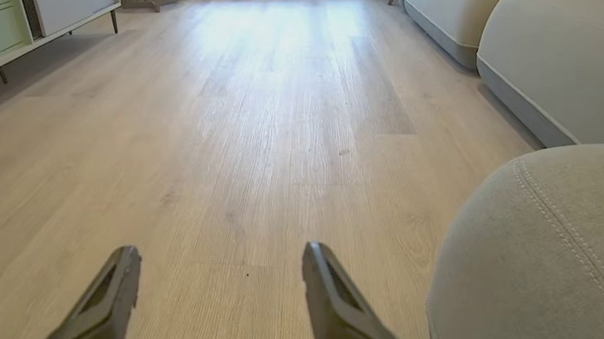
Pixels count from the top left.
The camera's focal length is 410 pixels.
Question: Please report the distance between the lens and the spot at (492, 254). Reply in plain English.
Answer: The spot at (492, 254) sits 16.8in from the camera.

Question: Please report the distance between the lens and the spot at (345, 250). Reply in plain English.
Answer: The spot at (345, 250) sits 33.3in from the camera.

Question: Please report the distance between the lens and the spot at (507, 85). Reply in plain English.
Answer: The spot at (507, 85) sits 55.0in from the camera.

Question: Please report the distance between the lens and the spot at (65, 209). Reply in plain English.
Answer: The spot at (65, 209) sits 36.1in from the camera.

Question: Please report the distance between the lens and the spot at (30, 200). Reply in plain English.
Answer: The spot at (30, 200) sits 37.0in from the camera.

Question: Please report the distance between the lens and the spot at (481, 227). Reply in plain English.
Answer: The spot at (481, 227) sits 18.1in from the camera.

